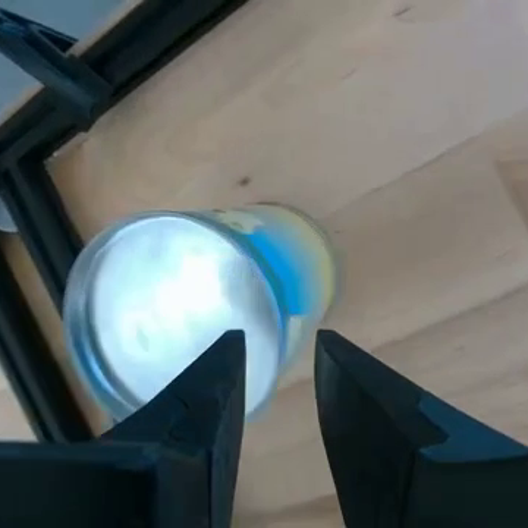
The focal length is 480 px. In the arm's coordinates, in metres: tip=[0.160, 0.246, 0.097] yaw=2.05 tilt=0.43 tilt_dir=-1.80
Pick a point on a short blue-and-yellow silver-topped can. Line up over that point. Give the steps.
Short blue-and-yellow silver-topped can: pixel (188, 314)
Going straight down, the gripper lands at: (296, 334)
Offset right in the image ≈ -0.030 m
Offset up in the image ≈ 0.005 m
Image right, in the arm's axes = (cos(yaw), sin(yaw)) = (cos(2.05), sin(2.05)) = (-0.461, 0.887)
Image up, in the arm's axes = (-sin(yaw), cos(yaw)) = (-0.887, -0.461)
Move = offset right × image right + offset up × image up = -0.030 × (-0.461, 0.887) + 0.005 × (-0.887, -0.461) = (0.009, -0.029) m
Target = tip + move = (0.160, 0.246) + (0.009, -0.029) = (0.169, 0.217) m
Distance to move = √(0.009² + (-0.029)²) = 0.030 m
Lined up to begin with (within 0.02 m)? 0.030 ≥ 0.02, so no
